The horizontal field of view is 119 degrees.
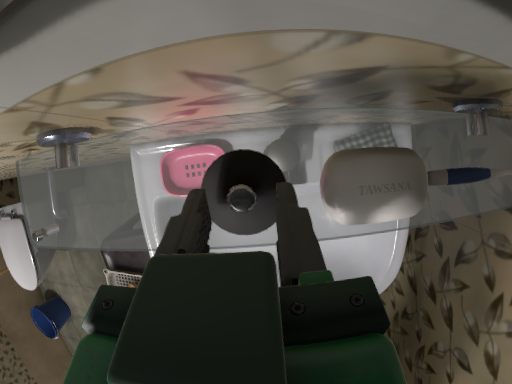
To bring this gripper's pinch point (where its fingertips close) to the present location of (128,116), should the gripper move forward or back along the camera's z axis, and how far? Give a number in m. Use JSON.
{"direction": "forward", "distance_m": 0.021}

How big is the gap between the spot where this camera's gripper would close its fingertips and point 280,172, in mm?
41

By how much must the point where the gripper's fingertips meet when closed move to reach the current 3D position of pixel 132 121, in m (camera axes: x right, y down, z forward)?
(-0.107, -0.074, 0.046)

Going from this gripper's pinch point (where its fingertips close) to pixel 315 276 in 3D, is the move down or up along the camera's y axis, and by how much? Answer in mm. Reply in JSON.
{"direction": "down", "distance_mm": 23}

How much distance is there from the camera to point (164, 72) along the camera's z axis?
100 mm

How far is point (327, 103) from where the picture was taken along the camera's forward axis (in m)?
0.218

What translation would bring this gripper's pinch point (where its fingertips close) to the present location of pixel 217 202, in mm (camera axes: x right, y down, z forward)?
(-20, 0, 23)

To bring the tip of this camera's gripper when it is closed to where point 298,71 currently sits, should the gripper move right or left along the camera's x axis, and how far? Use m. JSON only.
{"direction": "right", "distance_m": 0.032}

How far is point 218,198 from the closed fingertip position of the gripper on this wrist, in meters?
0.029

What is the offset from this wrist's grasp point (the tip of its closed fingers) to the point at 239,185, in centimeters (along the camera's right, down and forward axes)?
(-0.2, -1.2, 0.2)

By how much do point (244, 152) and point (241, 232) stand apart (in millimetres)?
61

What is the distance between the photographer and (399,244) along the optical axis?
44.4cm

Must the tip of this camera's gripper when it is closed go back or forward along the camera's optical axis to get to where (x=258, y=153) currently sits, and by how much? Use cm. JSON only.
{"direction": "forward", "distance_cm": 2.0}

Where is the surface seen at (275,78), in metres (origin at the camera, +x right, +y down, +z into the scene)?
(0.011, -0.065, 0.131)

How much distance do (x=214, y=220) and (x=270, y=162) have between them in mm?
61

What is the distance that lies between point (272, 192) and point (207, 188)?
0.048 metres

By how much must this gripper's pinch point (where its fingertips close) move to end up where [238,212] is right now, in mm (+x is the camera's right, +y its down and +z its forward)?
(-3, 6, 5)

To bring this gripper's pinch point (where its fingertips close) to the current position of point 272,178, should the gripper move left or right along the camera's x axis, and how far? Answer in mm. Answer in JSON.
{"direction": "right", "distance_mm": 21}

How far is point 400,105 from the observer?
22.1 centimetres

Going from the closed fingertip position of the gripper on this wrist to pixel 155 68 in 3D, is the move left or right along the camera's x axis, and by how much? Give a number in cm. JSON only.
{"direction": "left", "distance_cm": 3.5}
